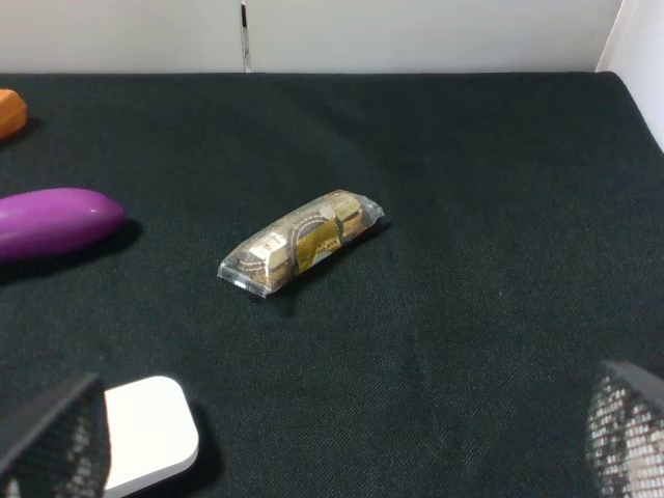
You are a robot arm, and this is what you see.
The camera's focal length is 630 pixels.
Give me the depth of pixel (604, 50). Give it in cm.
74.1 cm.
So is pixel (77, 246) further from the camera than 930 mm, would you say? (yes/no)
No.
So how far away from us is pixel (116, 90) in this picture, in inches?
25.0 in.
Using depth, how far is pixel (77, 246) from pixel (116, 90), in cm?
22.3 cm.
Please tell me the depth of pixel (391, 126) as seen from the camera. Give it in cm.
61.9 cm.
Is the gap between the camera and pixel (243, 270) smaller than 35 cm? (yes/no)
No.
